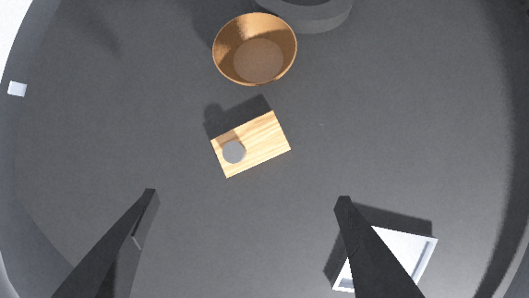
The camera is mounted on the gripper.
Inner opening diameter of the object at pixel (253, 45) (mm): 70
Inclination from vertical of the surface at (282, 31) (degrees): 19
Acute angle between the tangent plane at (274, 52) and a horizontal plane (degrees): 1
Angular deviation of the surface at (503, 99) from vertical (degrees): 90
